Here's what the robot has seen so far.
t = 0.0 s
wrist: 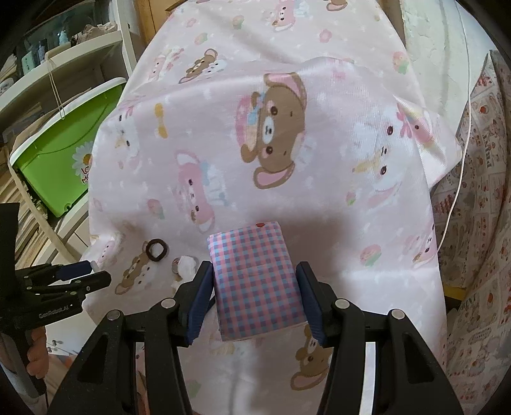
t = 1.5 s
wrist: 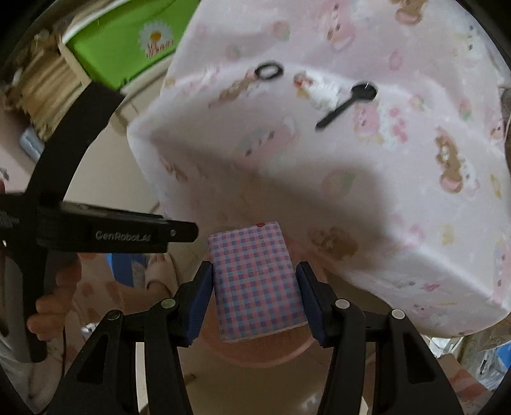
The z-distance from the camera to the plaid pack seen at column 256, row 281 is 4.5 inches.
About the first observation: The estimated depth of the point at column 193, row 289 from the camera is 3.5 inches.
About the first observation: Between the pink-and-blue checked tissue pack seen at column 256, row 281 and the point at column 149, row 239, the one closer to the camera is the pink-and-blue checked tissue pack seen at column 256, row 281.
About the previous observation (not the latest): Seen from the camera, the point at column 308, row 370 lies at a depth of 5.3 inches.
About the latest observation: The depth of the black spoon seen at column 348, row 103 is 6.6 inches.
